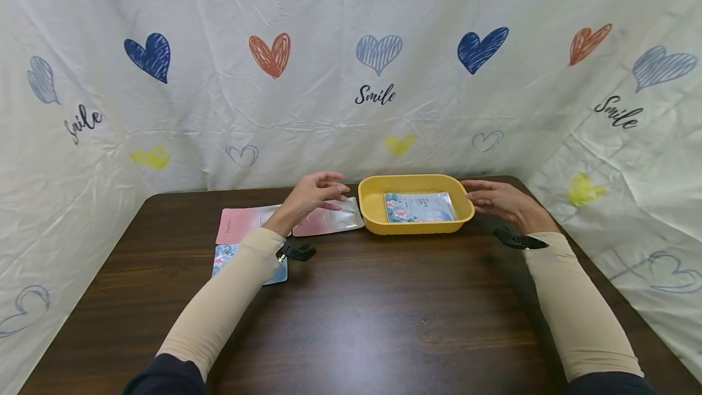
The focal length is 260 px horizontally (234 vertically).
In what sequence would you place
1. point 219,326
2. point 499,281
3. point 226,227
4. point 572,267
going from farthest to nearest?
1. point 226,227
2. point 499,281
3. point 572,267
4. point 219,326

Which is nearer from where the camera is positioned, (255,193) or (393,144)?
(393,144)

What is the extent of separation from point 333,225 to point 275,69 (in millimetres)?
371

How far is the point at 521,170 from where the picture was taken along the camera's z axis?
76.9 centimetres

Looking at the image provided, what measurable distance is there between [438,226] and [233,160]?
1.681 feet

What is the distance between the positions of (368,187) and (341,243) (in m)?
0.188

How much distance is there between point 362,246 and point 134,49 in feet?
1.923

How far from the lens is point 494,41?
18.58 inches

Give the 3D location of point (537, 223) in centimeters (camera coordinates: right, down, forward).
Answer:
(33.5, 4.9, 44.4)

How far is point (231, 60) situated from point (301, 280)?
1.561 feet

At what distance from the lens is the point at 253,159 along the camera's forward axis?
2.082 feet

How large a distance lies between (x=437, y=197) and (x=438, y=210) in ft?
0.163

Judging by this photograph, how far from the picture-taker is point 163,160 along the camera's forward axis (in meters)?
0.646

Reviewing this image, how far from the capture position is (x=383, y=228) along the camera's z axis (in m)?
0.566

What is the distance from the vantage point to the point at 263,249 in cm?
40.6

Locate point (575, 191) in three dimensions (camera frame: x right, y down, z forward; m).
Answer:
(0.509, -0.015, 0.565)

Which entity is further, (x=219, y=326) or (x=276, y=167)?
(x=276, y=167)

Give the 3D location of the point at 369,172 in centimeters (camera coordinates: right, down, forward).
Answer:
(7.5, -7.8, 72.8)

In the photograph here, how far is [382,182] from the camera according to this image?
0.684 metres

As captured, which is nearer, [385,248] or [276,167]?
[385,248]

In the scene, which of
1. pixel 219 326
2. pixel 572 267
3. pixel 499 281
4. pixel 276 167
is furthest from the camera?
pixel 276 167

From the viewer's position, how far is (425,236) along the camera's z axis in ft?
1.937

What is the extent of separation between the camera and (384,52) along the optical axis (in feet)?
1.529
